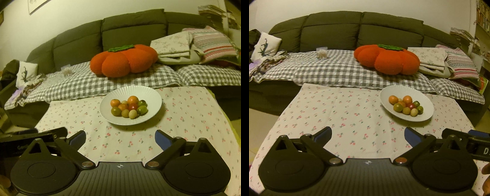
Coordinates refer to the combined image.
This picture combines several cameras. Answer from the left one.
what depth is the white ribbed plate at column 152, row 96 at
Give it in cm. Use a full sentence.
Looking through the camera, the white ribbed plate at column 152, row 96 is about 38.6 cm away.
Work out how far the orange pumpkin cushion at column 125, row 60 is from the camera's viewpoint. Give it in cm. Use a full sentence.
The camera sees the orange pumpkin cushion at column 125, row 60 at a depth of 45.5 cm.
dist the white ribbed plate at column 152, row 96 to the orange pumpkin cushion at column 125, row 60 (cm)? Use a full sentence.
The white ribbed plate at column 152, row 96 and the orange pumpkin cushion at column 125, row 60 are 19.7 cm apart.
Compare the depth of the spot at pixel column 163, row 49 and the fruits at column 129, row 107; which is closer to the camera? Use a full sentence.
Of the spot at pixel column 163, row 49 and the fruits at column 129, row 107, the shallower in depth is the fruits at column 129, row 107.
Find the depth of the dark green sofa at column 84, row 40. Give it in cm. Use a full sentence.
The camera is separated from the dark green sofa at column 84, row 40 by 89.5 cm.
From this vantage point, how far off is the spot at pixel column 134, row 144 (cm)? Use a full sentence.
Relative to the camera, the spot at pixel column 134, row 144 sits at a depth of 28.1 cm.
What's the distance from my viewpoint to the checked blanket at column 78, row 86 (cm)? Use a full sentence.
Along the camera's viewing axis, the checked blanket at column 78, row 86 is 53.7 cm out.
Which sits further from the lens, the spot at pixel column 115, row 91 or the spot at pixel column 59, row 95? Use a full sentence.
Given the spot at pixel column 59, row 95 and the spot at pixel column 115, row 91, the farther one from the lens is the spot at pixel column 59, row 95.
